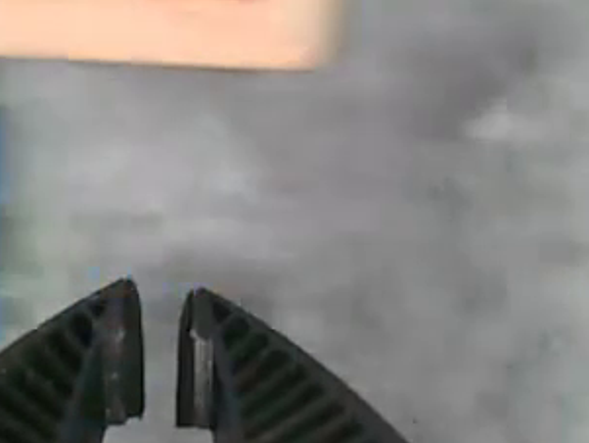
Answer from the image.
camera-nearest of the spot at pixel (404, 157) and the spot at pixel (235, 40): The spot at pixel (235, 40)
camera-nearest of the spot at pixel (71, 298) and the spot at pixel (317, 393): The spot at pixel (317, 393)
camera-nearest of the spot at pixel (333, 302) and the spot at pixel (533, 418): The spot at pixel (333, 302)
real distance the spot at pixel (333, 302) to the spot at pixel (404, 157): 2.9 cm
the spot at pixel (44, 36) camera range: 11.8 cm
